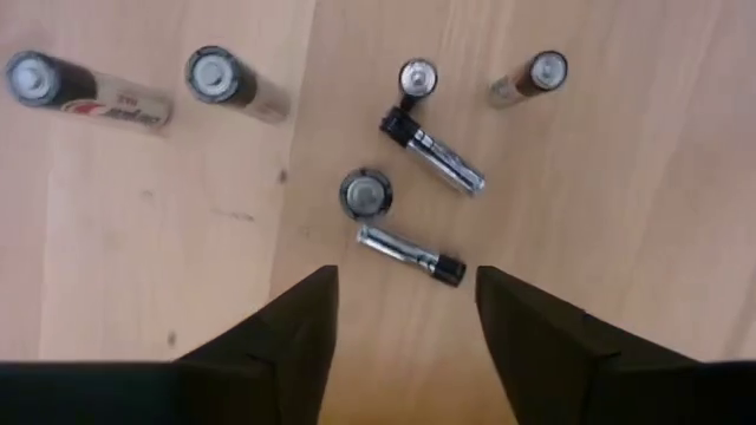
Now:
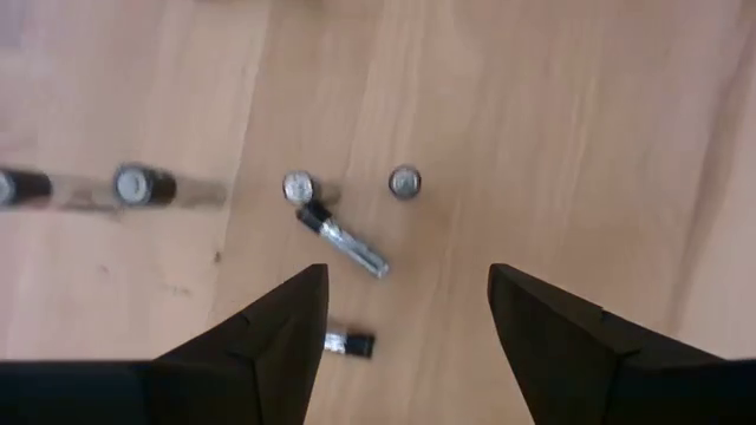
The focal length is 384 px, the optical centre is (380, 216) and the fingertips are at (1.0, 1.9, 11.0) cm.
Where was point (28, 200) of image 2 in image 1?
[72, 98]
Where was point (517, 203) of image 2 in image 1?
[625, 110]
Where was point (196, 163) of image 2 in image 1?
[258, 57]
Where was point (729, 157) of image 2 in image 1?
out of view
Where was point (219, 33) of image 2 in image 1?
out of view
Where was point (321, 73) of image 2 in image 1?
out of view
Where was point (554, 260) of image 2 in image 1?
[660, 173]
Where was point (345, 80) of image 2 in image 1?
out of view
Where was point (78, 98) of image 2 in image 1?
out of view
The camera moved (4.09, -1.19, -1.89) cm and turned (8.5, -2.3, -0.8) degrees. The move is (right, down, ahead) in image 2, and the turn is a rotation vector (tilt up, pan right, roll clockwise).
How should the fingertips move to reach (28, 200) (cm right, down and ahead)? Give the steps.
Same point in image 1: (72, 98)
Lens distortion: small
With the camera's turn undone = (72, 98) rotated by (-8.5, 2.3, 0.8) degrees = (107, 157)
Shift in x = 107 - 28 = 79 px
Pixels from centre = 107 - 380 = -273 px
Depth = (focal length * move right - pixels from centre * move ahead) / shift = (384 * 4.09 - (-273) * (-1.89)) / 79 = (1570.56 - 515.97) / 79 = 1054.59 / 79 = 13.3 cm
Right of the camera ≈ -12.4 cm
Down from the camera ≈ -0.6 cm
From the fingertips = (right, down, depth) - fingertips = (-12.4, -0.6, 13.3) - (1.0, 1.9, 11.0) = (-13.4, -2.5, 2.3) cm
Between the fingers? no
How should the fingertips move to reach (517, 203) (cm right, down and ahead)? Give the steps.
Same point in image 1: (625, 110)
Lens distortion: small
With the camera's turn undone = (625, 110) rotated by (-8.5, 2.3, 0.8) degrees = (641, 171)
Shift in x = 641 - 517 = 124 px
Pixels from centre = 641 - 380 = 261 px
Depth = (focal length * move right - pixels from centre * move ahead) / shift = (384 * 4.09 - 261 * (-1.89)) / 124 = (1570.56 - (-493.29)) / 124 = 2063.85 / 124 = 16.6 cm
Right of the camera = (x - centre x) * depth / focal length = (517 - 380) * 16.6 / 384 = 5.9 cm
Down from the camera = (y - centre y) * depth / focal length = (203 - 216) * 16.6 / 384 = -0.6 cm
From the fingertips = (right, down, depth) - fingertips = (5.9, -0.6, 16.6) - (1.0, 1.9, 11.0) = (4.9, -2.5, 5.6) cm
Between the fingers? no
